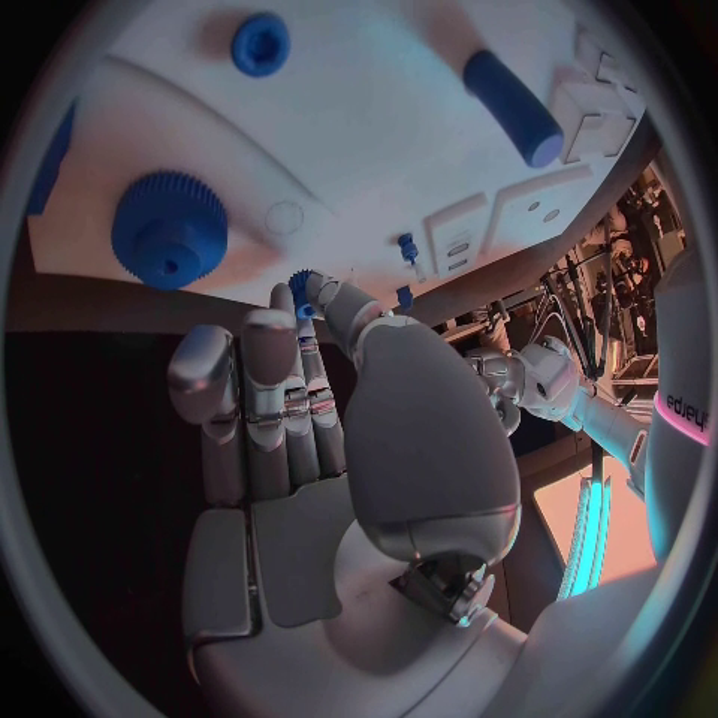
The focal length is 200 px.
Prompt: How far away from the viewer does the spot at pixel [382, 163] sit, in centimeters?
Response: 8.3

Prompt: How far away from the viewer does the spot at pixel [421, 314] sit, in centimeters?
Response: 44.4

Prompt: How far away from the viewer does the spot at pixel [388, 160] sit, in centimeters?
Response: 8.3

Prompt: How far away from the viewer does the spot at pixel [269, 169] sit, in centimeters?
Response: 7.3

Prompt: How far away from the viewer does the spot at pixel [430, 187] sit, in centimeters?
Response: 11.0

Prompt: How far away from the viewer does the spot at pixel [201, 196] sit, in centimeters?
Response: 6.1

